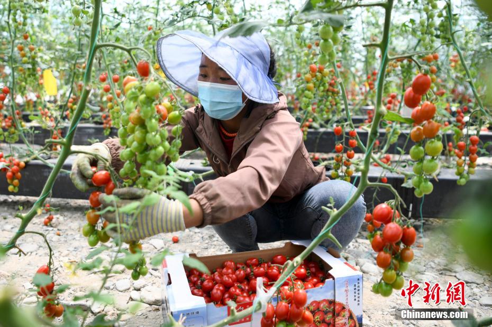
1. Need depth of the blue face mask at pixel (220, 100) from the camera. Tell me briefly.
Along the camera's viewing axis, the blue face mask at pixel (220, 100) is 72.0 in out.
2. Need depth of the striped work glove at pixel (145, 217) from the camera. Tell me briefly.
Along the camera's viewing axis, the striped work glove at pixel (145, 217) is 56.0 in out.
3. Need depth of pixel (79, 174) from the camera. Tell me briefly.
Along the camera's viewing axis, pixel (79, 174) is 61.5 in out.
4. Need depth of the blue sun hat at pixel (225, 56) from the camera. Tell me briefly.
Along the camera's viewing axis, the blue sun hat at pixel (225, 56) is 66.4 in out.
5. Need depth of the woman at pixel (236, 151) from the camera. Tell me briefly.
Along the camera's viewing axis, the woman at pixel (236, 151) is 73.8 in out.
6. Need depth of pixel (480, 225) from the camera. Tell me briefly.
Along the camera's viewing axis, pixel (480, 225) is 31.6 in out.
